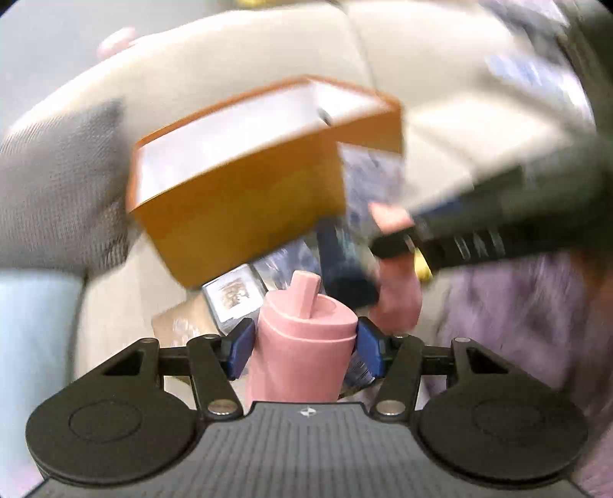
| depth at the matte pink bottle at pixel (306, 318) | 5.1 in |
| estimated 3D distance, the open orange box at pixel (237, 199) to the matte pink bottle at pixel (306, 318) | 6.2 in |
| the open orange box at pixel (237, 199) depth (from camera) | 9.8 in |
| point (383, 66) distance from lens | 18.7 in |
